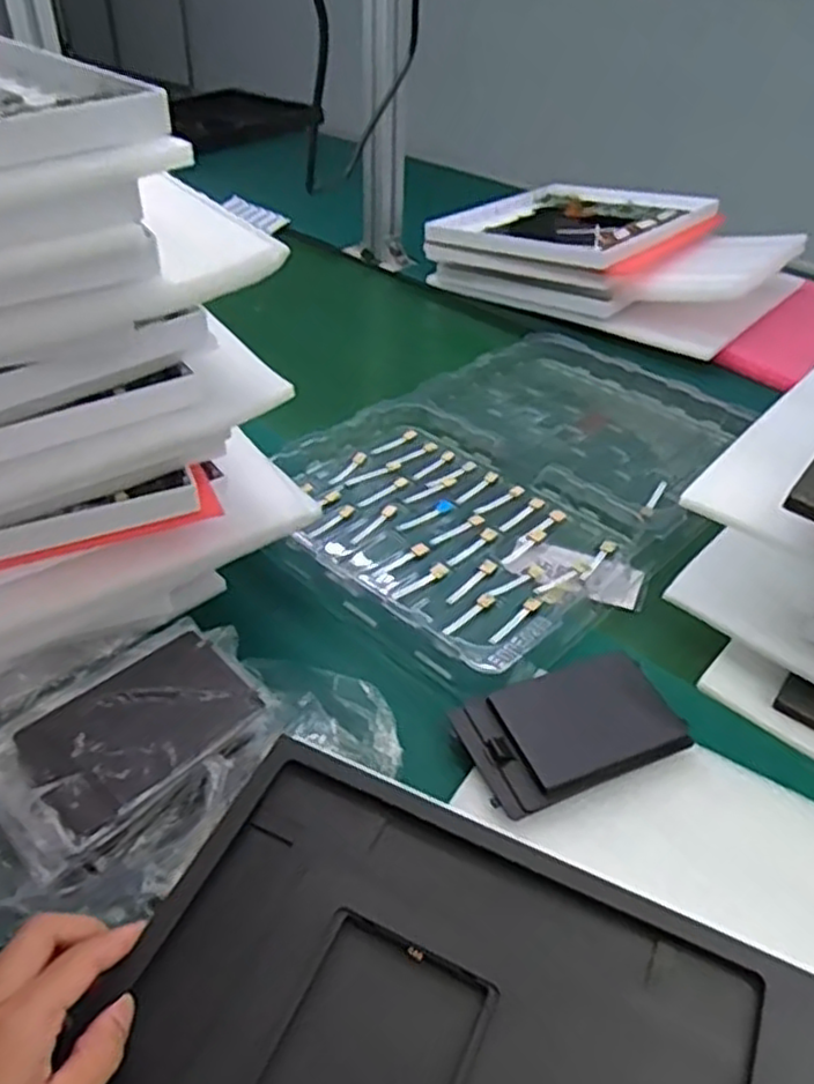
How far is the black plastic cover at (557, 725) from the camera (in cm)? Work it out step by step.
Opposite edges: (476, 769), (658, 691)
Actual size ≈ 12.1 cm
Size in pixels = √((658 - 476)² + (769 - 691)²) = 198 px
Focal length ≈ 800 px
Depth = focal length · actual size / size in pixels = 800 · 12.1 / 198 = 48.9 cm
